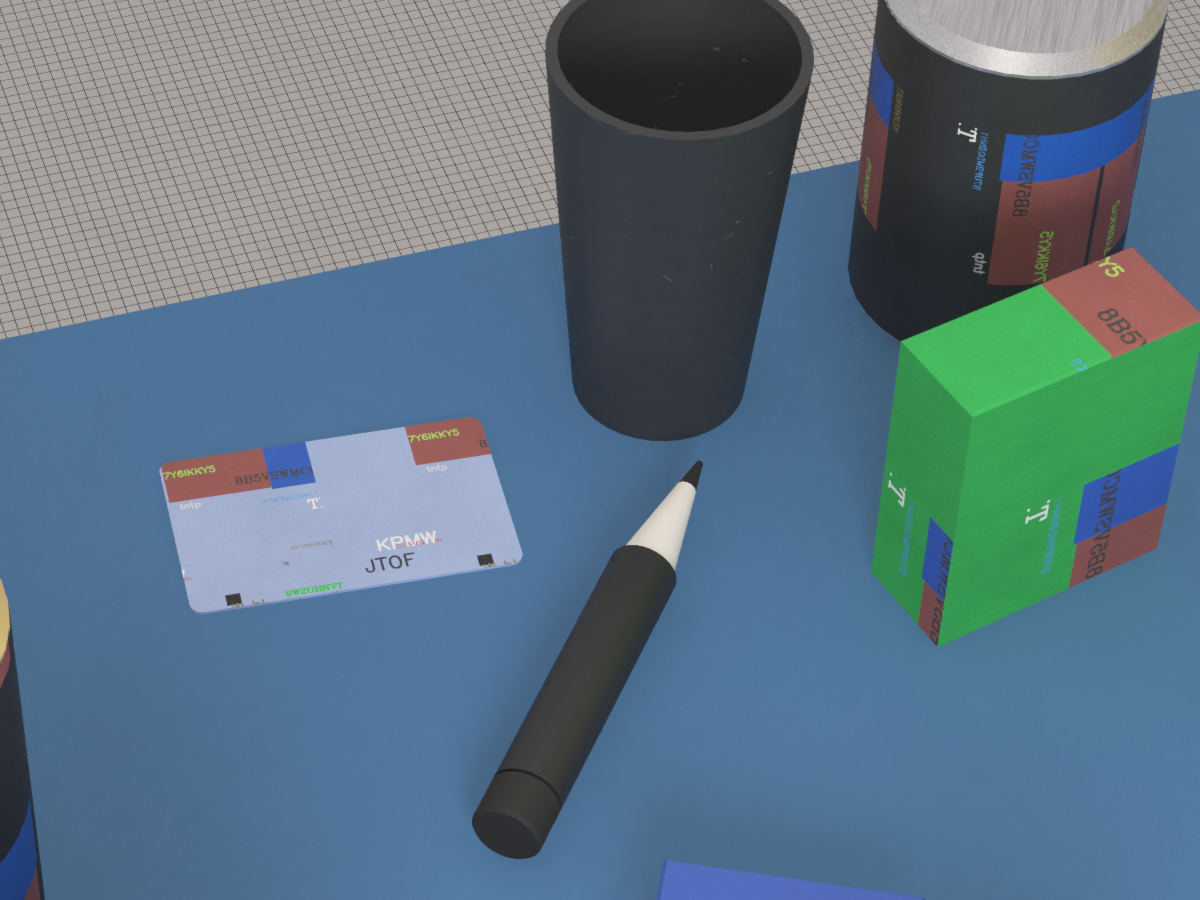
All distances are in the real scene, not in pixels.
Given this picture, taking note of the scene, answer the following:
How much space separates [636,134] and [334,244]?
1322mm

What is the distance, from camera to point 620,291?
0.911m

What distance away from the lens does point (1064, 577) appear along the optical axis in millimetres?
914

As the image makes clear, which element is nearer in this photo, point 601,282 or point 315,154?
point 601,282

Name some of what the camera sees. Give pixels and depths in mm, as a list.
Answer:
- card [338,515]: 928 mm
- can [996,149]: 915 mm

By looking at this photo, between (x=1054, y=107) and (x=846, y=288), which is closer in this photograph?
(x=1054, y=107)

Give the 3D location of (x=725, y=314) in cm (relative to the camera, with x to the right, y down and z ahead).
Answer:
(3.2, -3.5, 91.9)

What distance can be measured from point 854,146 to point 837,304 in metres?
1.277

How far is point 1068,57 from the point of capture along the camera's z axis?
89.8cm

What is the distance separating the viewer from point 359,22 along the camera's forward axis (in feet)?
7.632

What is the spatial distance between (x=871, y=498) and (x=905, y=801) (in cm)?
10.2

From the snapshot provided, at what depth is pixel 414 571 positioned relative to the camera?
3.002 feet

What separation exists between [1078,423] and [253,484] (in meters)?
0.216

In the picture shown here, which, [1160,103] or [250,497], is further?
[1160,103]

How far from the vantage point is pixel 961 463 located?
85.8cm

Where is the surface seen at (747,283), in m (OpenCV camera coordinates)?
(0.038, -0.042, 0.916)

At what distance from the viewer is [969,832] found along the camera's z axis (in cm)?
86.3

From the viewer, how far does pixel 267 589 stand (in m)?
0.909
